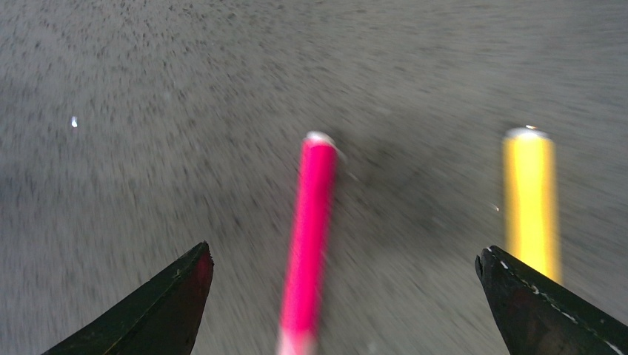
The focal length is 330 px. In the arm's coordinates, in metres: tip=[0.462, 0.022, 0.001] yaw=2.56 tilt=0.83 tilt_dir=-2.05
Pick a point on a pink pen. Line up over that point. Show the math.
Pink pen: at (306, 257)
Spot straight below the gripper: (346, 265)
Offset right in the image ≈ -0.019 m
Offset up in the image ≈ 0.004 m
Image right, in the arm's axes = (cos(yaw), sin(yaw)) = (cos(2.56), sin(2.56)) = (-0.836, 0.549)
Image up, in the arm's axes = (-sin(yaw), cos(yaw)) = (-0.549, -0.836)
Move = offset right · image right + offset up · image up = -0.019 · (-0.836, 0.549) + 0.004 · (-0.549, -0.836) = (0.014, -0.014) m
Goal = tip + move = (0.462, 0.022) + (0.014, -0.014) = (0.476, 0.008) m
Length of the move = √(0.014² + (-0.014)²) = 0.01980 m
Already lined up (within 0.02 m)? 0.01980 < 0.02, so yes
